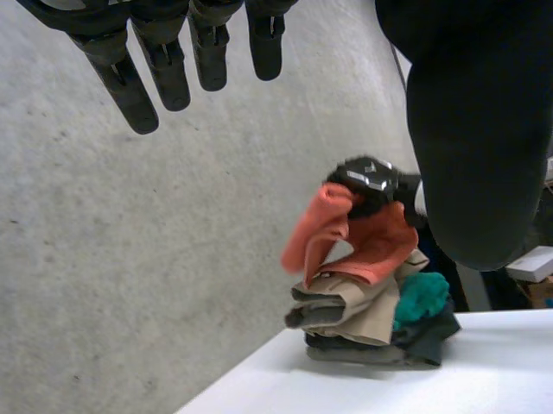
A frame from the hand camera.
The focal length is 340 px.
- is the spot at column 276, row 228 more distant from the lens than the spot at column 351, row 153
- No.
- please estimate depth for the spot at column 371, row 285
Round it. Tell me briefly.
- Depth: 21 inches.
- Is the spot at column 396, row 103 less than 200 inches out from the lens?
- Yes.
- The spot at column 194, row 271 or the spot at column 244, row 153: which one is nearer the camera? Tell me briefly.
- The spot at column 194, row 271 is the nearer one.
- Checking: how far is the spot at column 225, row 151 from my camera right now? Round it. Tell me briefly.
- I'd say 37 inches.
